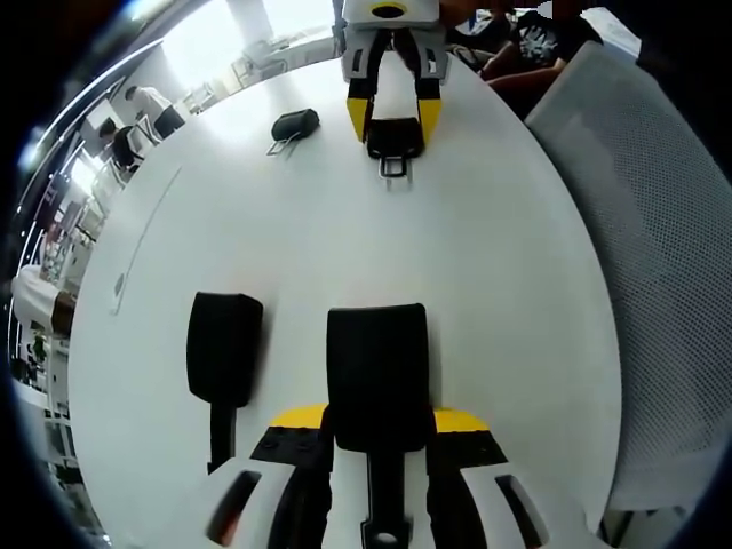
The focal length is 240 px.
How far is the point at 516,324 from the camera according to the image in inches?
5.37

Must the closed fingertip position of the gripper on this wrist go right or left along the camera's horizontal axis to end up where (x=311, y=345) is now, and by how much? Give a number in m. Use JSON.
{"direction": "left", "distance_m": 0.045}

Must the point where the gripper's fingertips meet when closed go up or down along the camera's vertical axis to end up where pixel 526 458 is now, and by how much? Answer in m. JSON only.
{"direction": "down", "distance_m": 0.047}

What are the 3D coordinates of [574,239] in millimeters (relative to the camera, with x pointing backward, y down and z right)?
(-151, -43, 167)

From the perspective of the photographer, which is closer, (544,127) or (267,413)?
(267,413)

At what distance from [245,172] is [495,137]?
28.9 centimetres

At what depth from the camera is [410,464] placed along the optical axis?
0.376ft

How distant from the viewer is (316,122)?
242 millimetres

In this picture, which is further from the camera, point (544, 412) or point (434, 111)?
point (434, 111)

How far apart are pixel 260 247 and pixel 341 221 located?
72 mm

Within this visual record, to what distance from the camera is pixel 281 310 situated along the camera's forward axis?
160 millimetres

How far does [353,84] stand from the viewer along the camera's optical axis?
0.546 feet

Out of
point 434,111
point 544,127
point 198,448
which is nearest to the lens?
point 198,448

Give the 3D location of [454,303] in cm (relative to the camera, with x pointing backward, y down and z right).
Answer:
(-14.7, 0.8, 4.9)

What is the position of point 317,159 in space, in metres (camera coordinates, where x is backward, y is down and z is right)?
(-0.216, -0.134, -0.061)

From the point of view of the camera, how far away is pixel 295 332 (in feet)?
0.502

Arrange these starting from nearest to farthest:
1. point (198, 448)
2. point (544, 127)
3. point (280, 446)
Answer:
point (280, 446)
point (198, 448)
point (544, 127)

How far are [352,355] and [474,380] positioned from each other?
74 millimetres

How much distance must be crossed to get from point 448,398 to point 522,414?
50 mm

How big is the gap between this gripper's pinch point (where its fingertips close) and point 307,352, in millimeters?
61

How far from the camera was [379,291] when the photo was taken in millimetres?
156

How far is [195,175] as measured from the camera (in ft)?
0.859

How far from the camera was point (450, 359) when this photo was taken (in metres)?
0.135

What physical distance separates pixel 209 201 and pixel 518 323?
1.076 ft

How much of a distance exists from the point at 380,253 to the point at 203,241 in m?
0.187

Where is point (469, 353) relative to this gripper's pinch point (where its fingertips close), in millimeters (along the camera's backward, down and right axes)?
(-19, -21, 52)

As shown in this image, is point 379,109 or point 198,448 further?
point 379,109
